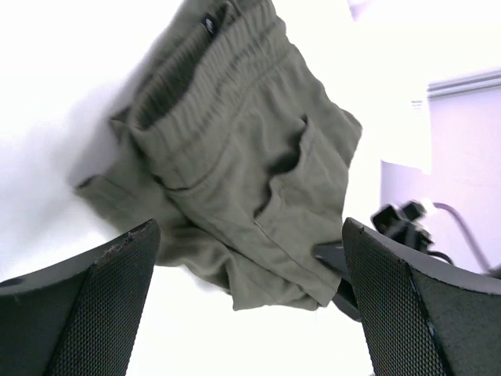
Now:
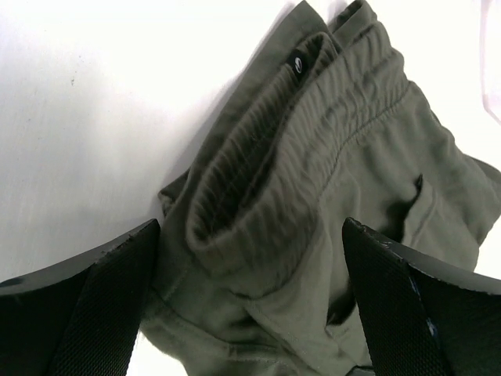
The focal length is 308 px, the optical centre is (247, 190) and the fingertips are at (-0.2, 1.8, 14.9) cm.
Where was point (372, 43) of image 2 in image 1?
[264, 9]
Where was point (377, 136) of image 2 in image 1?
[273, 82]
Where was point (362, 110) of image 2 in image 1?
[261, 60]
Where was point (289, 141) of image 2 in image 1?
[203, 70]
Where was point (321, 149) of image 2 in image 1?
[231, 84]
